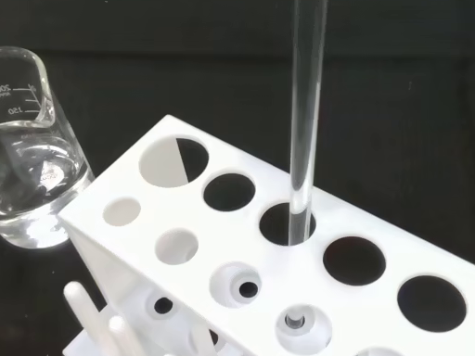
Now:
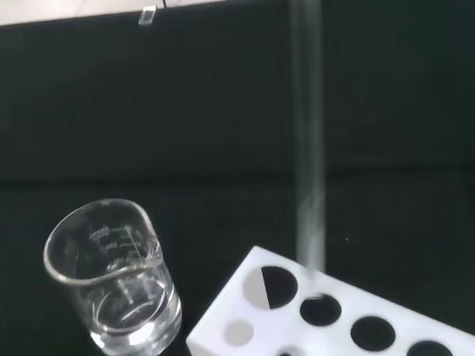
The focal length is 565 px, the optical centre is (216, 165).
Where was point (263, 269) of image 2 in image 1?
[179, 142]
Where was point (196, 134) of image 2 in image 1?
[155, 9]
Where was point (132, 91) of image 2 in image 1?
out of view
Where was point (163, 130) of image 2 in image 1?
[120, 2]
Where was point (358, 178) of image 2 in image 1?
[332, 69]
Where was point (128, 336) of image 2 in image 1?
[20, 216]
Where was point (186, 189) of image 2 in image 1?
[132, 68]
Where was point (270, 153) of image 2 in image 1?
[236, 35]
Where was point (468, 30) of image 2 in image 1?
out of view
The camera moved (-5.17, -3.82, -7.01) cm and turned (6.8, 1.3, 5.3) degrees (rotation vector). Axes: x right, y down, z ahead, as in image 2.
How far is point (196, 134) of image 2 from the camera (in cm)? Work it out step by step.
Match in image 1: (155, 9)
Lens distortion: small
Corrected for the turn = (155, 9) rotated by (-6.8, -1.3, -5.3) degrees = (133, 85)
Disparity in x = 133 - 196 = -63 px
Pixels from centre = 133 - 216 = -83 px
Depth = (focal length * move right - pixels from centre * move ahead) / disparity = (565 * (-5.17) - (-83) * (-7.01)) / (-63) = (-2921.05 - 581.83) / (-63) = -3502.88 / (-63) = 55.6 cm
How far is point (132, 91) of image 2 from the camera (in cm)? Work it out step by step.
Match in image 1: out of view, so can't triangulate
Depth: about 64.2 cm
